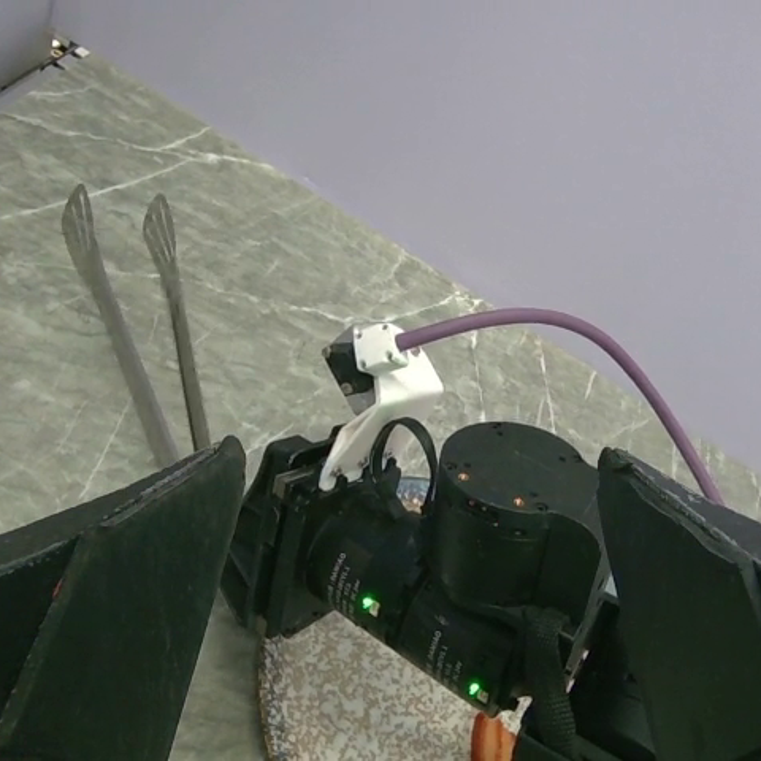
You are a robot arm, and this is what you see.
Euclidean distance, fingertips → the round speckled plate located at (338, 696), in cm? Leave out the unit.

27.6

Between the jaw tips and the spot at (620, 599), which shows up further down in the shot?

the spot at (620, 599)

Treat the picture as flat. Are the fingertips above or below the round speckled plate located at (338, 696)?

above

